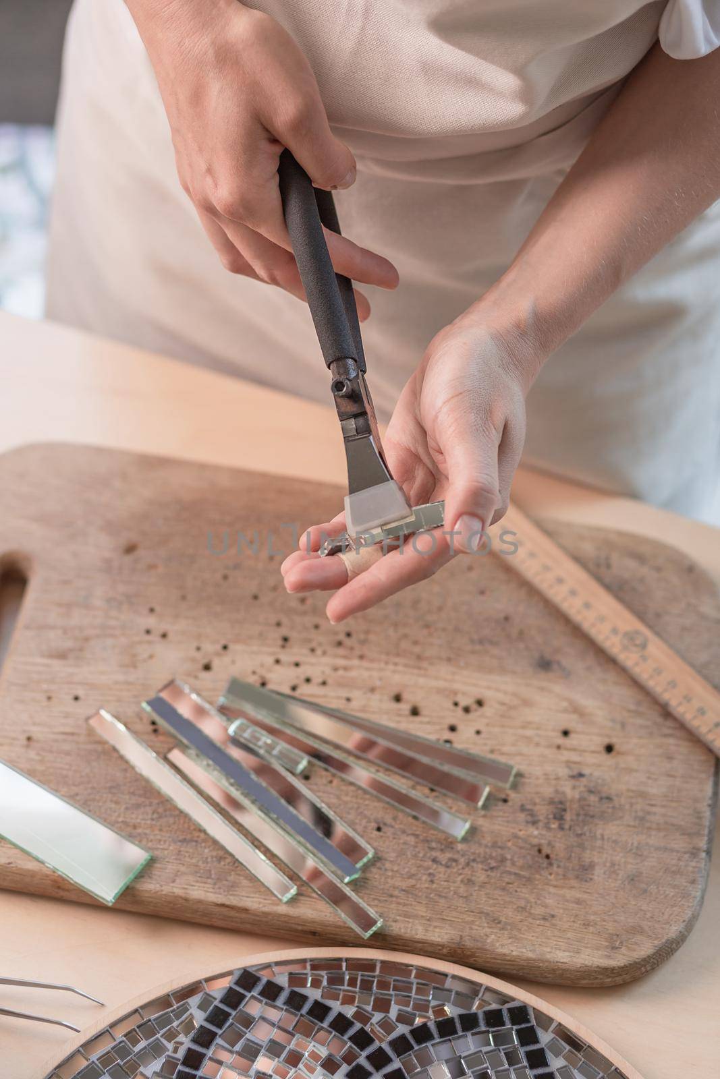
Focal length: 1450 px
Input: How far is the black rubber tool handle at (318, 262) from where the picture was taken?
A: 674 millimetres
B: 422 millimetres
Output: A
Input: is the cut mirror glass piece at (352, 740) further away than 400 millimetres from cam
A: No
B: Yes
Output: B
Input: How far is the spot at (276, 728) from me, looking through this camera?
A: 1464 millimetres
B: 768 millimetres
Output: B
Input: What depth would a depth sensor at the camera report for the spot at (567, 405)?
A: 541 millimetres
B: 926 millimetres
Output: B
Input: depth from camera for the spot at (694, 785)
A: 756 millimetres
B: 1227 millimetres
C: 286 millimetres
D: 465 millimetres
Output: A
